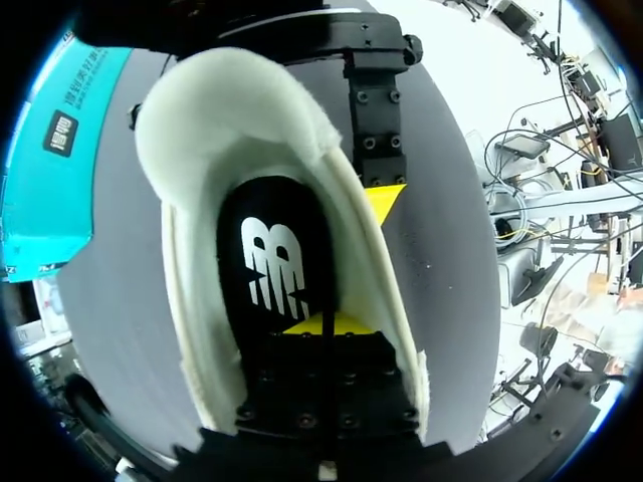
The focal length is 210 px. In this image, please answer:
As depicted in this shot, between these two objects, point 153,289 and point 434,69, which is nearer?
point 153,289

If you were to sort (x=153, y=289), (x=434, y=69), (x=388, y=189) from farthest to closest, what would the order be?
(x=434, y=69), (x=153, y=289), (x=388, y=189)

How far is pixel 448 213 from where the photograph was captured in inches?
5.71

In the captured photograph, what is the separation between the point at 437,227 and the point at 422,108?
104mm

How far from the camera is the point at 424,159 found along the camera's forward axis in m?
0.14

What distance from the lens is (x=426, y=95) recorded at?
0.480 ft

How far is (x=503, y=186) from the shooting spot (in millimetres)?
605

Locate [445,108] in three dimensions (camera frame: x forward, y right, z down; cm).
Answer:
(14.7, 11.1, -11.9)

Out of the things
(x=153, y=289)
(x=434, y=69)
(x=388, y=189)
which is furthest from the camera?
(x=434, y=69)

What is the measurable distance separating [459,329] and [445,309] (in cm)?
3.0

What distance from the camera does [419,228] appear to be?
144 millimetres

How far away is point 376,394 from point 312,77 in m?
0.21

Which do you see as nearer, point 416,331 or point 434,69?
point 416,331

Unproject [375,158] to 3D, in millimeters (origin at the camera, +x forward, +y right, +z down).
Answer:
(85, 21, -34)

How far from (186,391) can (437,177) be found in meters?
0.31

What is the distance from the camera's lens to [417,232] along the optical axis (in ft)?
0.47

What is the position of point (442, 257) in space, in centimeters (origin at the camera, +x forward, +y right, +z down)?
(14.4, 8.9, 1.6)

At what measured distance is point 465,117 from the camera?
0.90 m

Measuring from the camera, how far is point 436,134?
146 millimetres

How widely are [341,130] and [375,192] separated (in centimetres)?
7.8

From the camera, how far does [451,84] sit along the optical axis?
0.91m

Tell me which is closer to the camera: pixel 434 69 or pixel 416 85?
pixel 416 85

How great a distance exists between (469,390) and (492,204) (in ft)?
3.08
